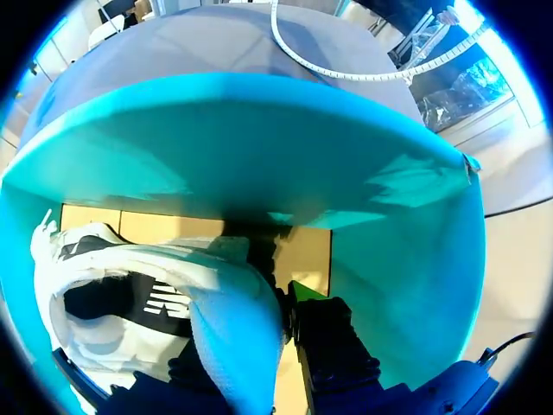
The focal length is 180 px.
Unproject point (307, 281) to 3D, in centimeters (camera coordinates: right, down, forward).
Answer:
(2.9, 6.3, 15.4)

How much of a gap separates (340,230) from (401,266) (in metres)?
0.076

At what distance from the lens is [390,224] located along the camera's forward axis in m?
0.087

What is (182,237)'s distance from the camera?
5.73 inches

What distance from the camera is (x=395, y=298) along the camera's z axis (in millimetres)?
74

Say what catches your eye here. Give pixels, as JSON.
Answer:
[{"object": "shoe", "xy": [172, 259]}]

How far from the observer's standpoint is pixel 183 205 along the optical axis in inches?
4.32

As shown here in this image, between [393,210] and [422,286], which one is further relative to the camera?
[393,210]

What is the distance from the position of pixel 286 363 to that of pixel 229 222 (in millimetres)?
153

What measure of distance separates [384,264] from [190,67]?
32.2 cm

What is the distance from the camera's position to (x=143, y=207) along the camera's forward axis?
0.408ft

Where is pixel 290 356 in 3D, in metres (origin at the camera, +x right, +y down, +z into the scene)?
(0.016, 0.143, 0.138)

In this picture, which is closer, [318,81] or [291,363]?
[291,363]

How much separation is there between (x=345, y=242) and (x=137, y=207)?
175mm

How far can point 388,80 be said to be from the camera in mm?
245

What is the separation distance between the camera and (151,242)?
0.140 m

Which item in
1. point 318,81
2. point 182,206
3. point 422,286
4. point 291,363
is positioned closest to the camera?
point 422,286

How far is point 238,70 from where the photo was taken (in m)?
0.193
